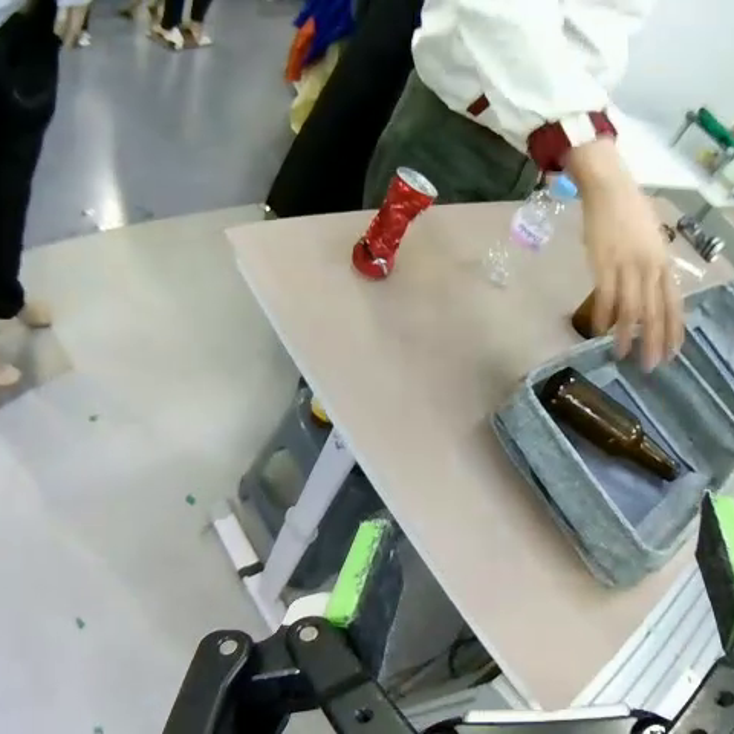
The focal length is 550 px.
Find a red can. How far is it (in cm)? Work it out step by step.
Position in the image: (395, 224)
Edges: (366, 275), (421, 175)
Apparent span = √((421 - 366)² + (275 - 175)²) = 114 px
Physical span ≈ 13.1 cm
Depth = focal length · physical span / apparent span = 550 · 13.1 / 114 = 63.2 cm
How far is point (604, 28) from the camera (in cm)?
74.0
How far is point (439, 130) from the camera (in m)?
0.923
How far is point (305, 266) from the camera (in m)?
0.603
